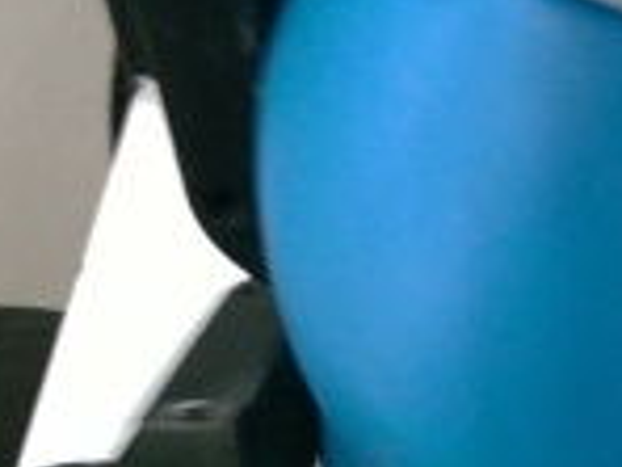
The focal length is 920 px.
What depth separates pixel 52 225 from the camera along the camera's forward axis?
1.14 meters

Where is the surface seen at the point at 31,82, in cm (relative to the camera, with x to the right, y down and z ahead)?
(-35.6, -19.5, 127.3)

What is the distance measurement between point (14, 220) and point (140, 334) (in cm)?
89.9

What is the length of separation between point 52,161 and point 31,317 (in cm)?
78.6

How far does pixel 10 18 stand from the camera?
134.4 centimetres

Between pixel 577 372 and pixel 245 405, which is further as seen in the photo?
pixel 245 405

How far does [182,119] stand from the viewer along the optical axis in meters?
0.08

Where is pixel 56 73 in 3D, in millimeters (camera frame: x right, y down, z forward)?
(-326, -208, 1277)

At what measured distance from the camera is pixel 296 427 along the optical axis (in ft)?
0.29

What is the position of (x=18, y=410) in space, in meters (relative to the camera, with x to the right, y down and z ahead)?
(-0.120, 0.075, 0.403)

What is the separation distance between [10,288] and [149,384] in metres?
0.86

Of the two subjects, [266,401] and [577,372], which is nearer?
[577,372]

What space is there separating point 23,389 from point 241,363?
0.35 m

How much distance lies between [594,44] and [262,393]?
0.04 m

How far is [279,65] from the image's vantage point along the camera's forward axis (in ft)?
0.25

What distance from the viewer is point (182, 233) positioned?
1.055 feet

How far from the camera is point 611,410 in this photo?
52 millimetres

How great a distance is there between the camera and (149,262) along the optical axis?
1.034ft

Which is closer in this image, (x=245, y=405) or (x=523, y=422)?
(x=523, y=422)

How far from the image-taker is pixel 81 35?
4.316 feet
